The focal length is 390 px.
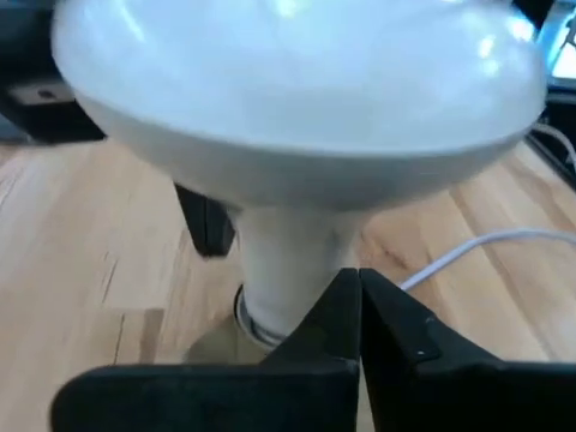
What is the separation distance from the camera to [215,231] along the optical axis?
0.454 ft

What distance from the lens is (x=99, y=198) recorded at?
297mm

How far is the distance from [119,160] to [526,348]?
0.33m

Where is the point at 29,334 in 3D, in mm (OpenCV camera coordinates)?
(-131, 60, 210)

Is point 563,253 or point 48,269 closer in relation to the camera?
point 48,269

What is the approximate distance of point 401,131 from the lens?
0.06 m

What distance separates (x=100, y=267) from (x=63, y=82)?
0.12m

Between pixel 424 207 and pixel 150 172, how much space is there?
0.23 m

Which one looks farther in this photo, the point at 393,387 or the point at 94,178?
the point at 94,178

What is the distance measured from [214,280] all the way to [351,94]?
19.8cm

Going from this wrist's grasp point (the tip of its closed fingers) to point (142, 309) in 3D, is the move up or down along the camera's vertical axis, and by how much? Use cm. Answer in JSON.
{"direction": "down", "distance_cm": 3.2}

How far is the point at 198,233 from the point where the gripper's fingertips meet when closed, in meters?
0.06

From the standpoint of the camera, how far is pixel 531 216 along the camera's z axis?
314 mm

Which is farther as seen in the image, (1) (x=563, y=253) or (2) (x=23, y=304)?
(1) (x=563, y=253)

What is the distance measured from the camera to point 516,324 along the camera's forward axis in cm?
22.8

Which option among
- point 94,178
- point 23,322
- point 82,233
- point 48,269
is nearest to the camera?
point 23,322

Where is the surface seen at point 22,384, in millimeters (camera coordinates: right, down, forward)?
(-122, 78, 190)

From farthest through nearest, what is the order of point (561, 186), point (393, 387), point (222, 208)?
point (561, 186) > point (222, 208) > point (393, 387)

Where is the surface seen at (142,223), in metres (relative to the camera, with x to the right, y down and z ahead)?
(-0.099, 0.005, 0.278)

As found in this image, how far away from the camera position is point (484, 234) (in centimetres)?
29.3

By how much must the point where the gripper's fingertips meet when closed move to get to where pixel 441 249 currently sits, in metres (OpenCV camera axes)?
(0.092, 0.004, 0.169)

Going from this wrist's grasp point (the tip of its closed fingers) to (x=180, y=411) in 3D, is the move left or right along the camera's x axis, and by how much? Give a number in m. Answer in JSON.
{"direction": "left", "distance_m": 0.031}

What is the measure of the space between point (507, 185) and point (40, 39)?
1.179 feet

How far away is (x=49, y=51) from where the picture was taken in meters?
0.16

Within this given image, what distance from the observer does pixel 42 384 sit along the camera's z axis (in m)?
0.19

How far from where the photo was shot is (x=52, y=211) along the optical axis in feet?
0.93

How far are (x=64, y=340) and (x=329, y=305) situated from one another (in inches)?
7.22
